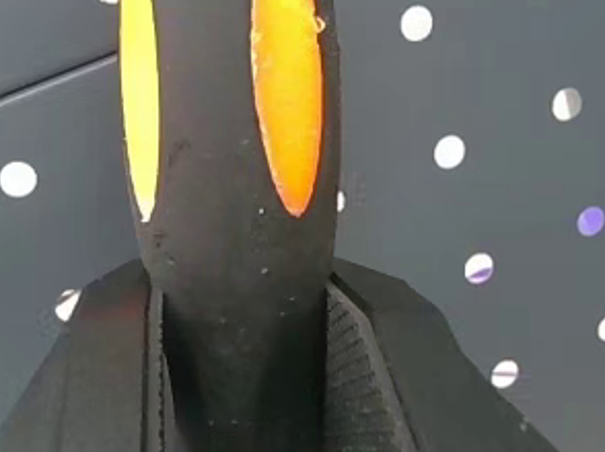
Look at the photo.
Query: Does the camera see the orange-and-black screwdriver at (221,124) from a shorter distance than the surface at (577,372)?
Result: Yes
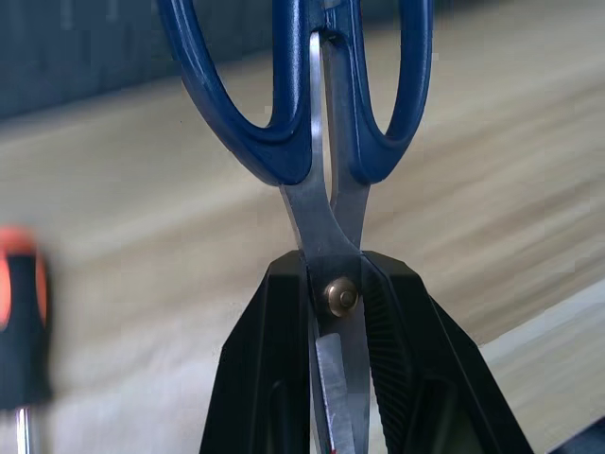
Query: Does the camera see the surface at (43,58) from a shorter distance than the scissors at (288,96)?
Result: No
